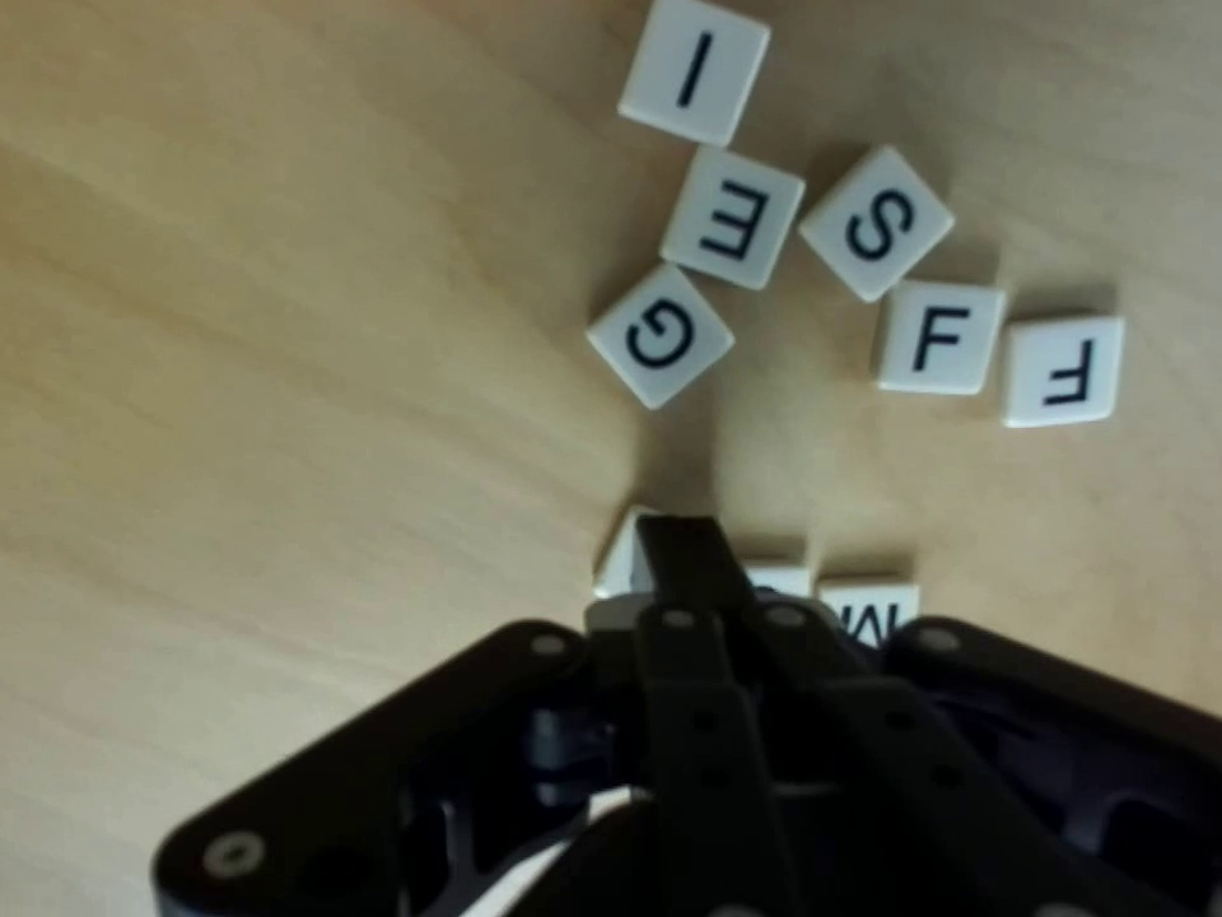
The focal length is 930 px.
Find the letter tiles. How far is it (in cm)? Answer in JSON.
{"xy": [735, 217], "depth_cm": 15.0}
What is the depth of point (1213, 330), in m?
0.164
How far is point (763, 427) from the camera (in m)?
0.167
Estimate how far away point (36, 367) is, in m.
0.158
